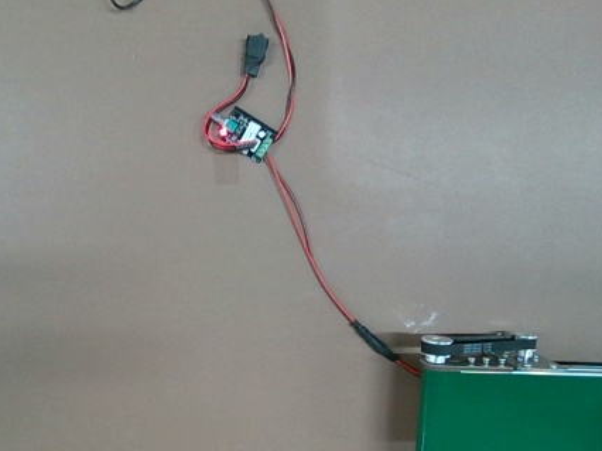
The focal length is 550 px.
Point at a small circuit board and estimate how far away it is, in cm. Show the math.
Position in the image: (246, 130)
Endpoints: (226, 120), (268, 147)
Size in the image = √((268 - 226)² + (147 - 120)²) = 50 px
Real size ≈ 4.8 cm
Depth = focal length · real size / size in the image = 550 · 4.8 / 50 = 52.8 cm
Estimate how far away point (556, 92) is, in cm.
54.0
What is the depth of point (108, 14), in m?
0.52
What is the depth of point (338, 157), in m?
0.54
